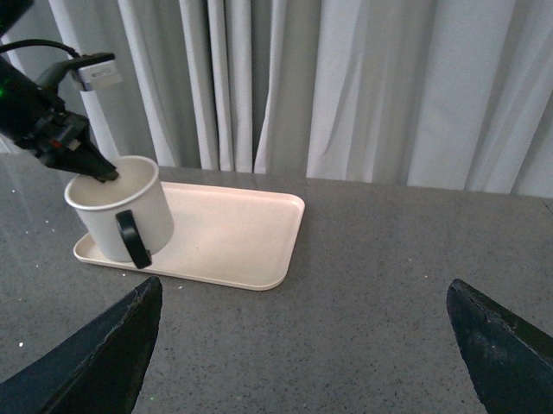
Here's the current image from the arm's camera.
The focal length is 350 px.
remaining gripper advance to the mug located at [123, 211]: 23.3 cm
required lateral move for the handle located at [141, 256]: left
lateral correction for the mug located at [123, 211]: left by 16.8 cm
